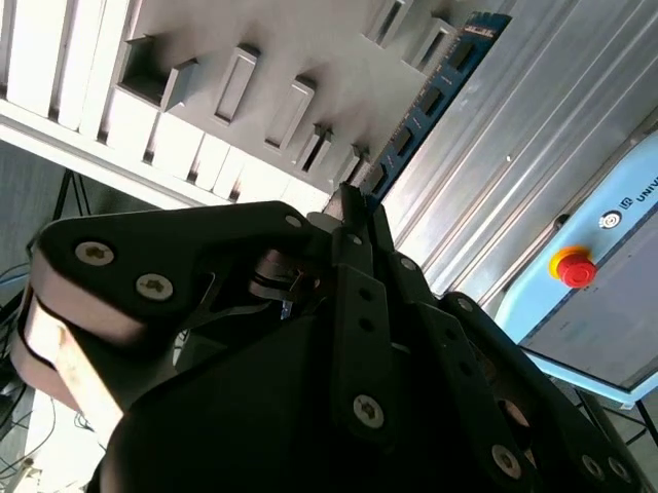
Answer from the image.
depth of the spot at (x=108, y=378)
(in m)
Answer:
Roughly 0.069 meters.
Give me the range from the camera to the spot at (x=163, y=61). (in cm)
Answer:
Roughly 30.4 centimeters from the viewpoint.
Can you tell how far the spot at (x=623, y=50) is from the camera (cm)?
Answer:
It's roughly 30.5 centimeters from the lens.
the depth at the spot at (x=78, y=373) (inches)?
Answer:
The spot at (x=78, y=373) sits about 2.9 inches away.
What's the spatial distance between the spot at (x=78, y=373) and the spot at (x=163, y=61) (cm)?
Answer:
About 29.1 centimeters, straight-line.
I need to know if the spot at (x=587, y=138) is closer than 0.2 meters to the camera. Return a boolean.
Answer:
False
